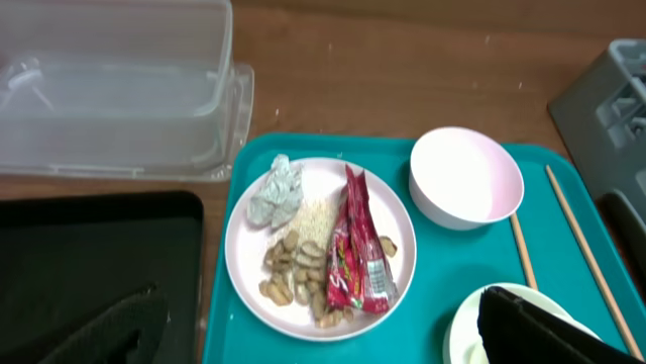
In the wrist camera image, which vertical direction is the bowl seen at (465, 178) from the plate seen at (247, 241)? Reply with down or up.
Up

Should the gripper translate right or left in the image frame to increase separation from the plate seen at (247, 241)?
Right

Should the robot shift its gripper right or left to make more space between the gripper and the bowl seen at (465, 178)?
Left

